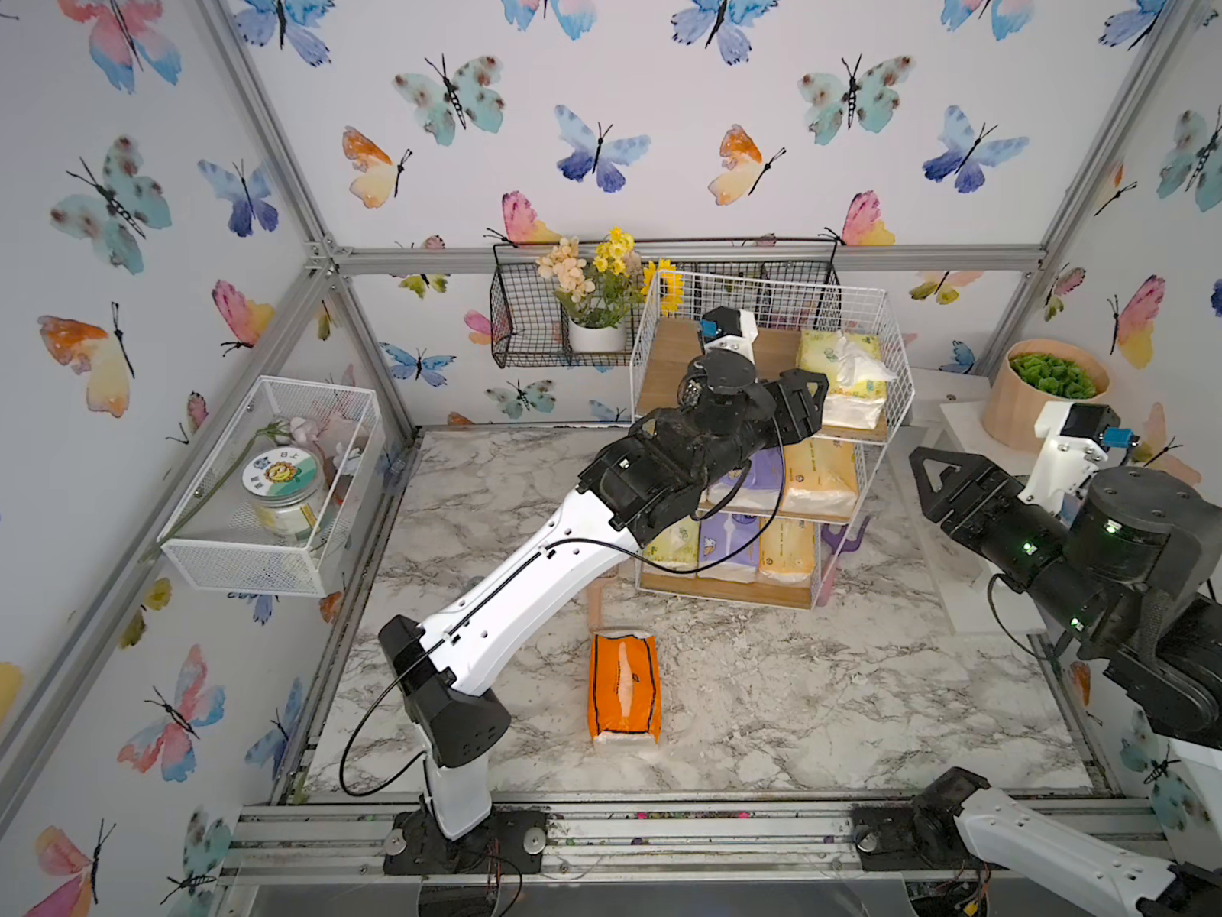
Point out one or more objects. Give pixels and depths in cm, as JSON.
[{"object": "purple plastic scoop", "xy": [834, 541], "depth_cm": 105.8}, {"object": "aluminium front rail", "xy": [722, 837], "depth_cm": 76.4}, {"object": "artificial flowers in white pot", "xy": [599, 306], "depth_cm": 94.6}]
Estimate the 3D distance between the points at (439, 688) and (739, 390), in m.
0.318
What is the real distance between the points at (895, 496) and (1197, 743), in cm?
79.1
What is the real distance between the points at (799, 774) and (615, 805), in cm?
26.0
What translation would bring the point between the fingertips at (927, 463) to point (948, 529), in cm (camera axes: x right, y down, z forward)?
-2.6, 5.7, -9.0
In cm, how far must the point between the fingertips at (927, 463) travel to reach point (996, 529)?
11.1
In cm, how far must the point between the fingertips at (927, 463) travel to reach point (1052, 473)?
11.1
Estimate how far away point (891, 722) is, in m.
0.853
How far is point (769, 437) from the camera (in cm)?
56.4
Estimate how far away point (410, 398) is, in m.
1.203
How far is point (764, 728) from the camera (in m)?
0.849
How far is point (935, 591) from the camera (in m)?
0.982
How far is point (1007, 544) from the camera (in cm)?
45.0
